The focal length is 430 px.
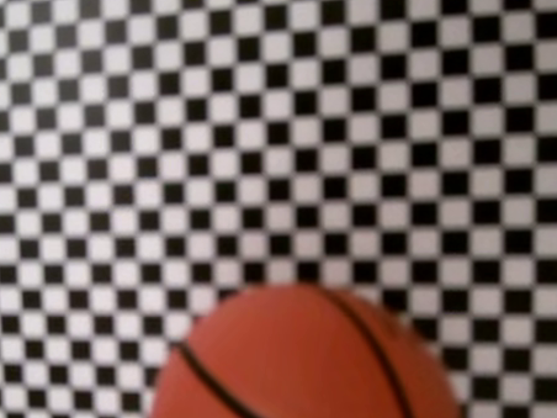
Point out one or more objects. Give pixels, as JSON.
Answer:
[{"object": "basketball", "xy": [317, 409]}]

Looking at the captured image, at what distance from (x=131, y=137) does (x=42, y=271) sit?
42 millimetres

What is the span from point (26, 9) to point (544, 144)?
0.123 m

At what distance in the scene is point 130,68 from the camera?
0.332 feet

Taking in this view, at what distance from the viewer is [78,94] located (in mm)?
102

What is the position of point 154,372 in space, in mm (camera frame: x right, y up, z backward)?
(-31, -41, -105)

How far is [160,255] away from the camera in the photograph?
103 mm

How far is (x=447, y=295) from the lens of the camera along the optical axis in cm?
10.0

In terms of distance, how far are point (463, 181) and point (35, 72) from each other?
0.342 ft

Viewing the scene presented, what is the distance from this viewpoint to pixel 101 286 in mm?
104

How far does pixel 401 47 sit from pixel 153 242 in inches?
2.85

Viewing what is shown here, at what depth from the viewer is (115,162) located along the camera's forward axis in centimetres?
10.3

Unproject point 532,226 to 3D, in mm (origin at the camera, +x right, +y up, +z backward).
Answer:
(56, -4, -99)

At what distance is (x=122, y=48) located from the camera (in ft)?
0.332

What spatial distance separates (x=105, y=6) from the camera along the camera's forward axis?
0.101 metres
